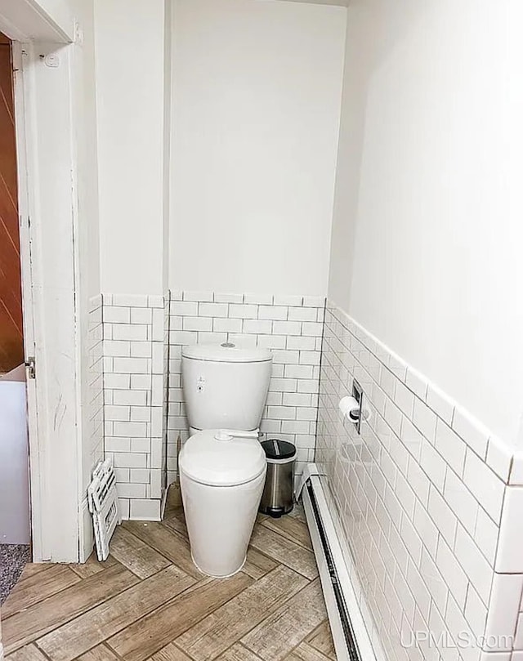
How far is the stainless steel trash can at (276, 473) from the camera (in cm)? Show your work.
Edge pixels: (279, 439), (277, 517)
Real size: about 37.9 cm
Size in pixels = sqrt((279 - 277)^2 + (517 - 439)^2) = 78 px
Focal length: about 540 px
Distance = focal length * real size / size in pixels = 540 * 37.9 / 78 = 262.4 cm
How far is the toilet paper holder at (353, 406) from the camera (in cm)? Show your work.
Edge pixels: (353, 379), (359, 434)
Real size: about 19.0 cm
Size in pixels = sqrt((359 - 353)^2 + (434 - 379)^2) = 55 px
Distance = focal length * real size / size in pixels = 540 * 19.0 / 55 = 186.5 cm
